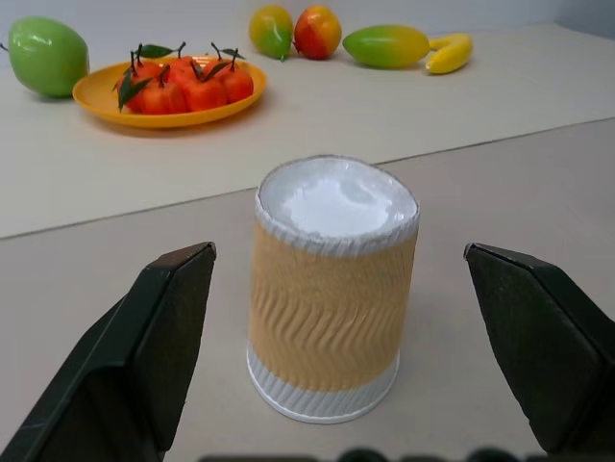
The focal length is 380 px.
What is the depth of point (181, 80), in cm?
36.7
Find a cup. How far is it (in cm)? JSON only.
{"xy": [336, 231], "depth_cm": 10.9}
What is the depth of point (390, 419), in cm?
14.8
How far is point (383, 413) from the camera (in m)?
0.15
